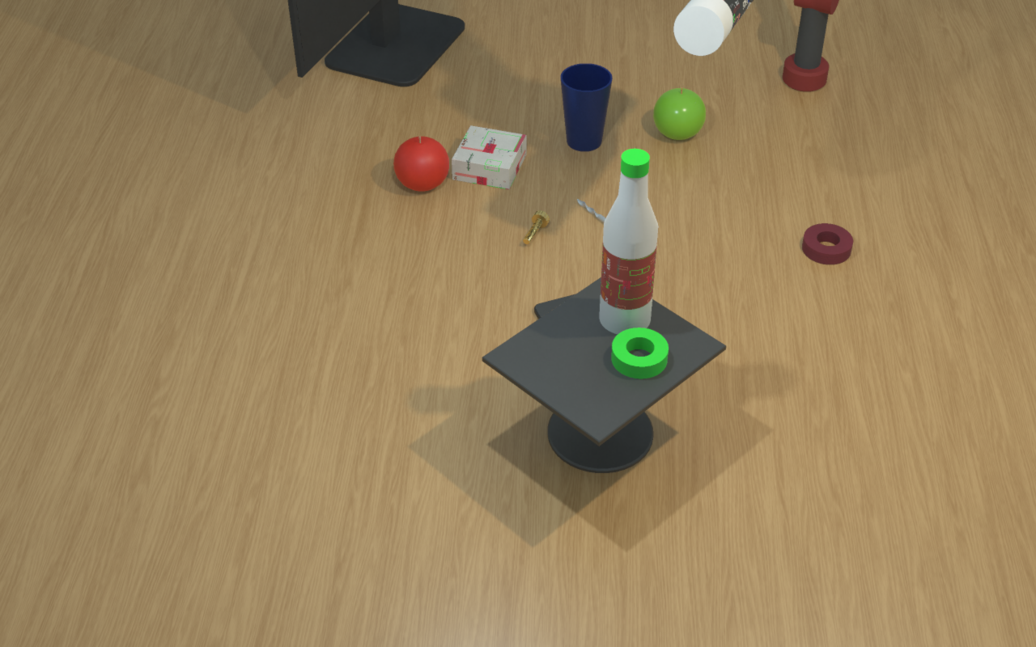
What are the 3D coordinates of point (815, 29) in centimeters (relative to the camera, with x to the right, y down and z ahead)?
(46.1, -45.6, 215.3)

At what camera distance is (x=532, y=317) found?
1.831 metres

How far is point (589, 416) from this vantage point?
1.507 meters

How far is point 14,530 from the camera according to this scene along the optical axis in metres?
1.574

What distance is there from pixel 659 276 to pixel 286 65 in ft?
2.557

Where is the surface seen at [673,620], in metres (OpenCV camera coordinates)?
(0.166, 0.317, 1.481)

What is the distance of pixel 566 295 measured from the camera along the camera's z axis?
6.112ft

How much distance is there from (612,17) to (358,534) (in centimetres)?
117.3

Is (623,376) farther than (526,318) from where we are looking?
No

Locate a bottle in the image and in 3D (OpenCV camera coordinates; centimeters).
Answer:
(629,250), at (12.1, -8.0, 151.5)

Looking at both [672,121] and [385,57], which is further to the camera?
[385,57]

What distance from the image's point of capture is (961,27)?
7.745ft

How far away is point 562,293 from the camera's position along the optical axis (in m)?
1.866

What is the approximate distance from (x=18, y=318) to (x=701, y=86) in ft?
3.603

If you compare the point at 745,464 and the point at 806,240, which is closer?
the point at 745,464

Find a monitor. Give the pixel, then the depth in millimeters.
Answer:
(374, 42), 2304 millimeters

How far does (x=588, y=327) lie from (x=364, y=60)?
0.861 m

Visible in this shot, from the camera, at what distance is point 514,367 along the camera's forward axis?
5.130 ft

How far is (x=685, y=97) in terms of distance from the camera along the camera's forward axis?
2079mm
